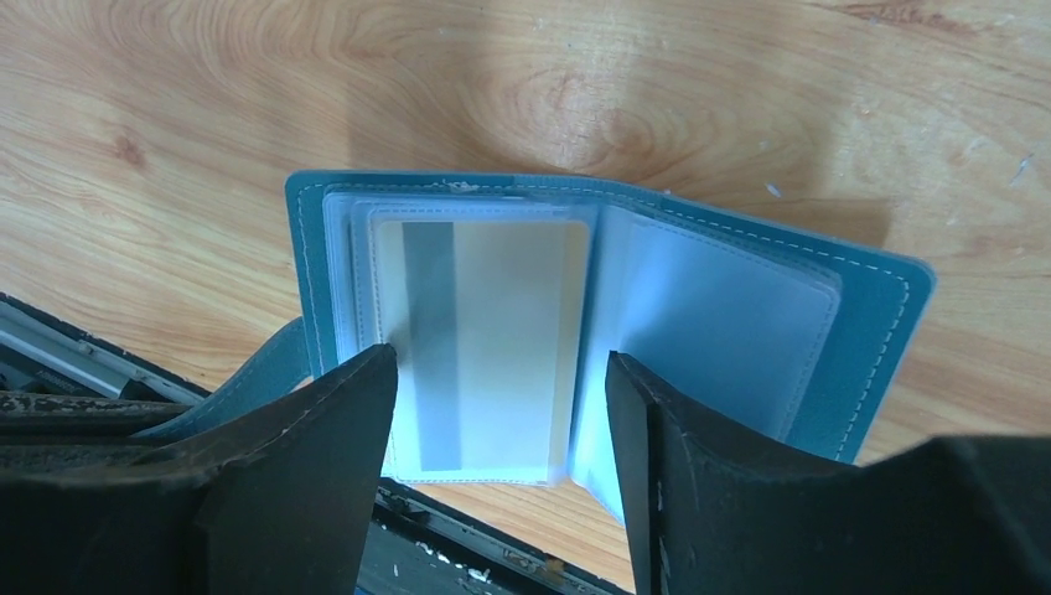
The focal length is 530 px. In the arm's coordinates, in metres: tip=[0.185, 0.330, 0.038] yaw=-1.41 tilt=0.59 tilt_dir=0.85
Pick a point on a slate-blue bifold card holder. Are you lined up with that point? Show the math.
Slate-blue bifold card holder: at (512, 275)
Where the gripper would land: (499, 358)
Offset right in the image ≈ 0.006 m
Offset up in the image ≈ 0.027 m
Image right, in the arm's axes = (cos(yaw), sin(yaw)) = (cos(-1.41), sin(-1.41)) = (0.160, -0.987)
Image up, in the arm's axes = (-sin(yaw), cos(yaw)) = (0.987, 0.160)
Move = offset right × image right + offset up × image up = 0.006 × (0.160, -0.987) + 0.027 × (0.987, 0.160) = (0.028, -0.002) m
New position = tip + move = (0.185, 0.330) + (0.028, -0.002) = (0.213, 0.328) m
Length of the move = √(0.028² + (-0.002)²) = 0.028 m
Lined up (within 0.02 m)? 0.028 ≥ 0.02, so no
